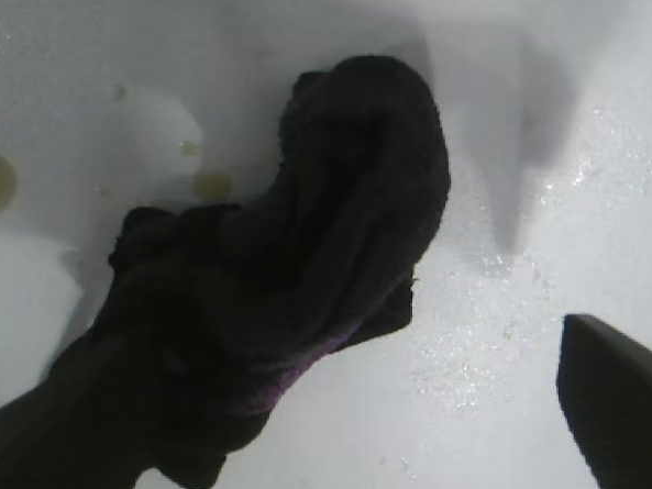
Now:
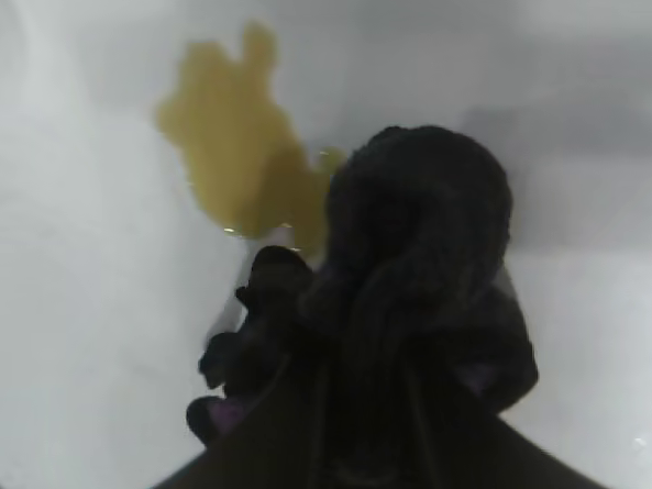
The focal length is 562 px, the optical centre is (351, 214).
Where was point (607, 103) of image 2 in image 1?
[192, 11]
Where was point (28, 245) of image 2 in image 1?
out of view
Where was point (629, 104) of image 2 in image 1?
[210, 12]
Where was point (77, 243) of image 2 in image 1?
out of view
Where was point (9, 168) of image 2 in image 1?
out of view
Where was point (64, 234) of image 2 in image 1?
out of view
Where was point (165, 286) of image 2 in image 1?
out of view
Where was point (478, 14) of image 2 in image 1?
out of view
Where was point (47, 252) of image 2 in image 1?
out of view
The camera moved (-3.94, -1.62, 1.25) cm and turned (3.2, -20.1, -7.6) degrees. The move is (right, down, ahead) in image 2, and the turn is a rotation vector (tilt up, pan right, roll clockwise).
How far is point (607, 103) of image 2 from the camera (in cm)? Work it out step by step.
Same point in image 1: (192, 11)
Lens distortion: small
Without the rotation = (192, 11) rotated by (-3.2, 20.1, 7.6) degrees = (419, 46)
Parallax in x = 419 - 607 = -188 px
Pixels from centre = 419 - 351 = 68 px
Depth = (focal length * move right - pixels from centre * move ahead) / parallax = (562 * (-3.94) - 68 * 1.25) / (-188) = (-2214.28 - 85) / (-188) = -2299.28 / (-188) = 12.2 cm
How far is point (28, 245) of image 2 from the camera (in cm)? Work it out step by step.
Same point in image 1: out of view, so can't triangulate
Estimated depth ~ 22.9 cm
